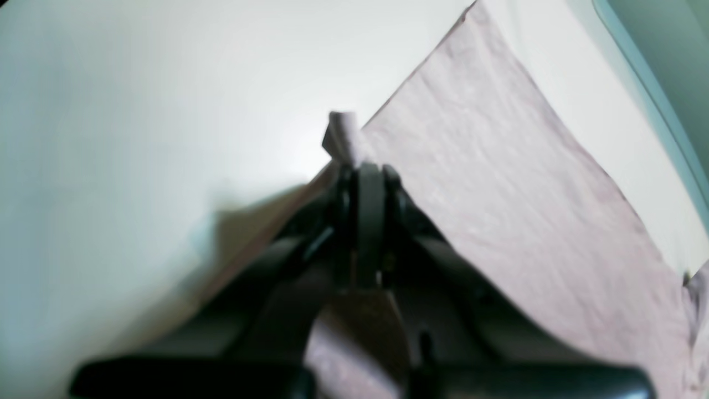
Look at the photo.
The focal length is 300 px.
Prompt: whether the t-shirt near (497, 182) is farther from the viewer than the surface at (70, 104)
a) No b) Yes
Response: b

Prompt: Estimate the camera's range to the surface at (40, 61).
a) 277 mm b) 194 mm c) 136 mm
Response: c

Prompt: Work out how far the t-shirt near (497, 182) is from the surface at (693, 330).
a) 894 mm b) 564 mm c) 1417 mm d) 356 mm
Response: d

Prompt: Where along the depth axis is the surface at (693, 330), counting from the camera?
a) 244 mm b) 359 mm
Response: b

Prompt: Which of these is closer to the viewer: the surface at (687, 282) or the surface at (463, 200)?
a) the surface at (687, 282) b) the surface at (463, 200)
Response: b

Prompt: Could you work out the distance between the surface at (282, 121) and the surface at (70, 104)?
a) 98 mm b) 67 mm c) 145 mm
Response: a

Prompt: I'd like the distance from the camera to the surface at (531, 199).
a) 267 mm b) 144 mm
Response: a

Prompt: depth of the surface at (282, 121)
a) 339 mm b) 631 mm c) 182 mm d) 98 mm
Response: c

